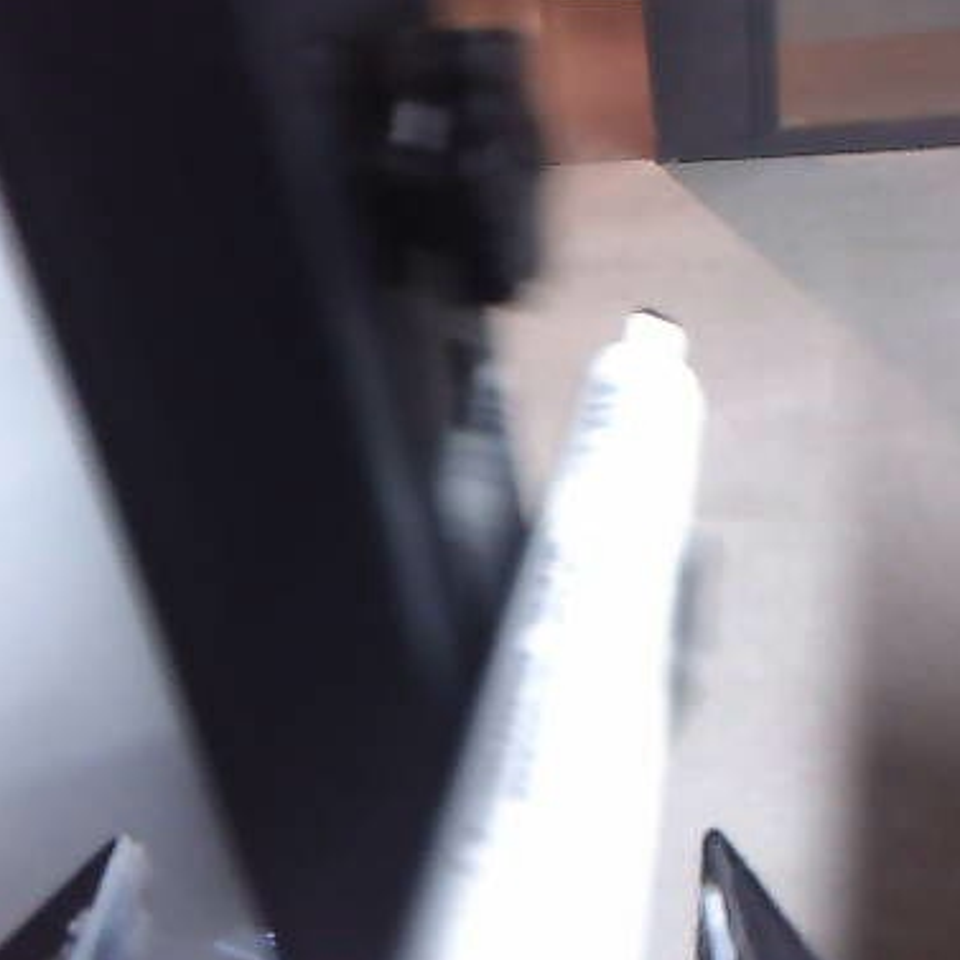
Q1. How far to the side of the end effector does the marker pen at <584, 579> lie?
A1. right 0.013 m

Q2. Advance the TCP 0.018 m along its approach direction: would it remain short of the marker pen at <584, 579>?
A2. yes

